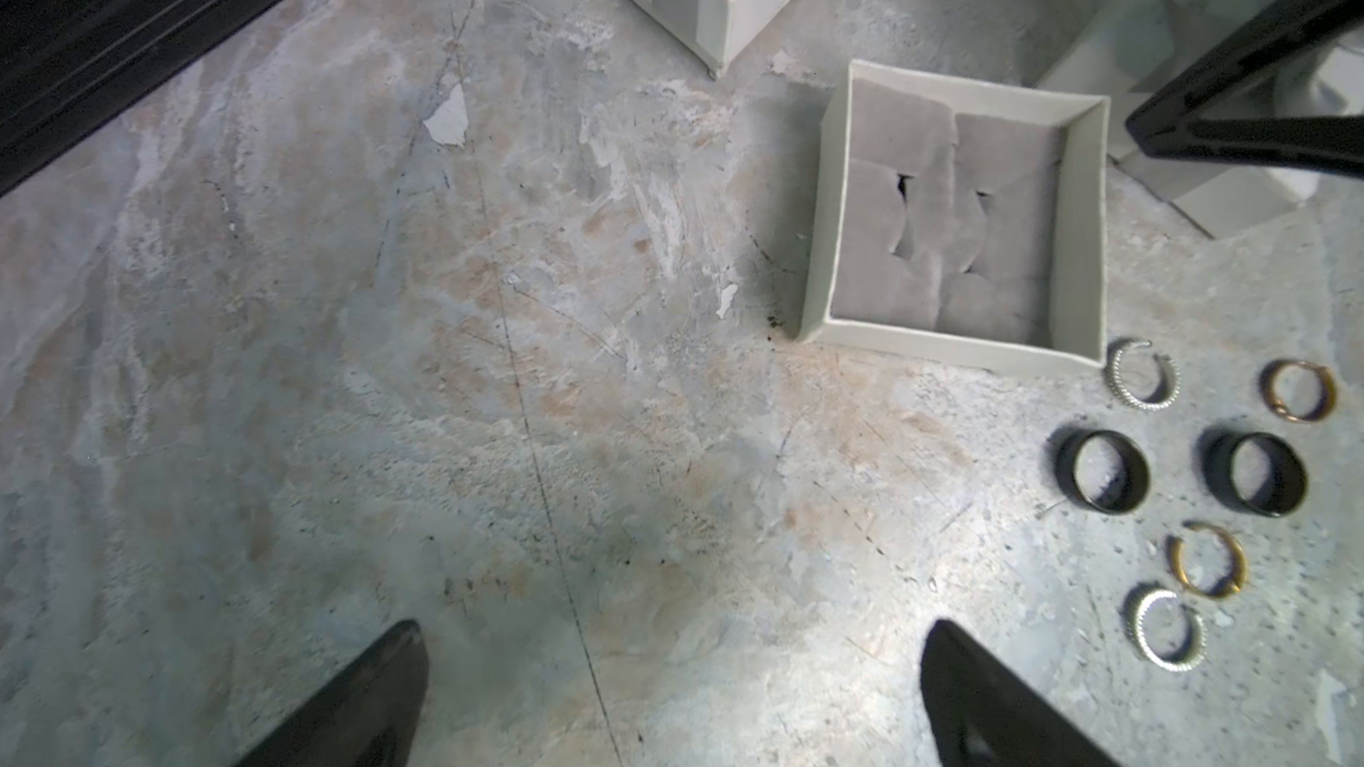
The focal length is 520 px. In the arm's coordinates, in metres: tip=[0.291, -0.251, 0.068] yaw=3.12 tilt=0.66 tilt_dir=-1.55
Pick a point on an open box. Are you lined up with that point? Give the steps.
Open box: at (950, 350)
Spot straight below the gripper: (680, 564)
Error right in the image ≈ 0.078 m
Error up in the image ≈ 0.058 m
Image right, in the arm's axes = (cos(yaw), sin(yaw)) = (cos(3.12), sin(3.12)) = (-1.000, 0.022)
Image up, in the arm's axes = (-sin(yaw), cos(yaw)) = (-0.022, -1.000)
Move = error right · image right + error up · image up = 0.078 · (-1.000, 0.022) + 0.058 · (-0.022, -1.000) = (-0.079, -0.056) m
Target = tip + move = (0.291, -0.251) + (-0.079, -0.056) = (0.212, -0.307) m
Length of the move = √((-0.079)² + (-0.056)²) = 0.097 m
Lined up (within 0.02 m)? 0.097 ≥ 0.02, so no
